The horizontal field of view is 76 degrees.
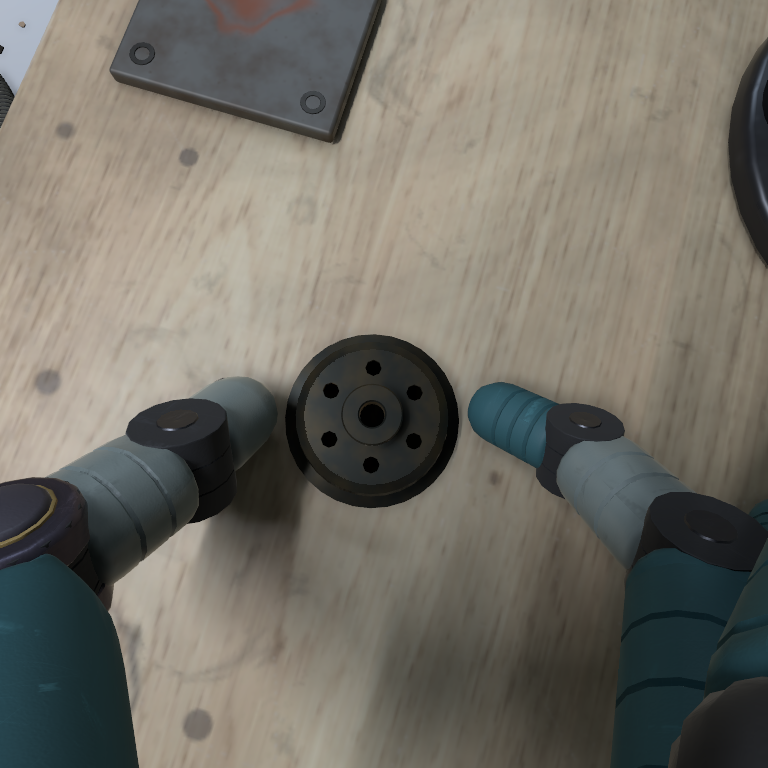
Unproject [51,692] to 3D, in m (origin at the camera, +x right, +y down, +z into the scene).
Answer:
(-0.056, 0.052, 0.083)

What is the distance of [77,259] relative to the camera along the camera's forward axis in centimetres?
22.5

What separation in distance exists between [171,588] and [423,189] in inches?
8.23

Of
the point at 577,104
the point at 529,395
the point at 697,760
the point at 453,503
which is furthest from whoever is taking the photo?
the point at 577,104

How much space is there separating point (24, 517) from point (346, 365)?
0.12 m

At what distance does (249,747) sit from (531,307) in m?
0.22

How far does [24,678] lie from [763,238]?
0.30m

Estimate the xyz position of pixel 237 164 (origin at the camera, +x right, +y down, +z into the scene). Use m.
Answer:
(-0.069, -0.104, 0.233)

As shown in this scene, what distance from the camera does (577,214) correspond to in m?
0.23

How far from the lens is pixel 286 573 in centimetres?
20.7

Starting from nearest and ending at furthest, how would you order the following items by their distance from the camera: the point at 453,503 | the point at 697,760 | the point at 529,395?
1. the point at 697,760
2. the point at 529,395
3. the point at 453,503

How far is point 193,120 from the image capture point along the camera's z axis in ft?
0.77

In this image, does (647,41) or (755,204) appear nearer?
(755,204)

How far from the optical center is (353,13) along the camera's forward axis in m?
0.24

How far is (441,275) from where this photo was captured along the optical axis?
227 mm

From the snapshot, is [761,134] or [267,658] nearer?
[267,658]

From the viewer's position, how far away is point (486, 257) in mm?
229

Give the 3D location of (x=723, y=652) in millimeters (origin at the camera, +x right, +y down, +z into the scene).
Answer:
(45, 35, 65)

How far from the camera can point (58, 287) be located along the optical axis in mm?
223

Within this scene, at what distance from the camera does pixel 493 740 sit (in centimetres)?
19.9

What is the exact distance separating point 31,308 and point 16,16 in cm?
156.4

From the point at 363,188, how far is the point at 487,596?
191mm

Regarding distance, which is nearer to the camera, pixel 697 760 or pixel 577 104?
pixel 697 760
